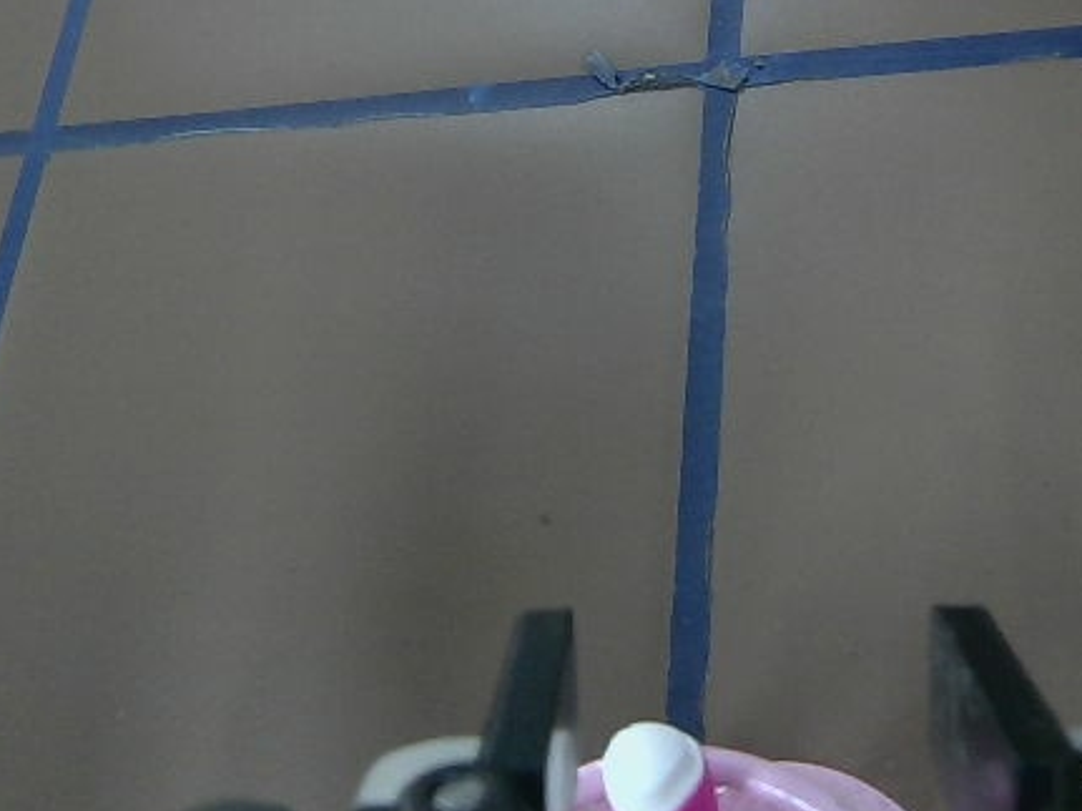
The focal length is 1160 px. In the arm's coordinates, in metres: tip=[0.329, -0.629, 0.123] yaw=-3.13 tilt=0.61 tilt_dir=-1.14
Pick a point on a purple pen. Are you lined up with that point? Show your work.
Purple pen: at (653, 769)
Spot straight below the gripper: (869, 735)
Error right in the image ≈ -0.021 m
Error up in the image ≈ -0.010 m
Image right, in the arm's axes = (cos(yaw), sin(yaw)) = (cos(-3.13), sin(-3.13)) = (-1.000, -0.012)
Image up, in the arm's axes = (-sin(yaw), cos(yaw)) = (0.012, -1.000)
Move = error right × image right + error up × image up = -0.021 × (-1.000, -0.012) + (-0.010) × (0.012, -1.000) = (0.021, 0.010) m
New position = tip + move = (0.329, -0.629) + (0.021, 0.010) = (0.350, -0.619) m
Length of the move = √(0.021² + 0.010²) = 0.023 m
Lined up (within 0.02 m)? 0.023 ≥ 0.02, so no
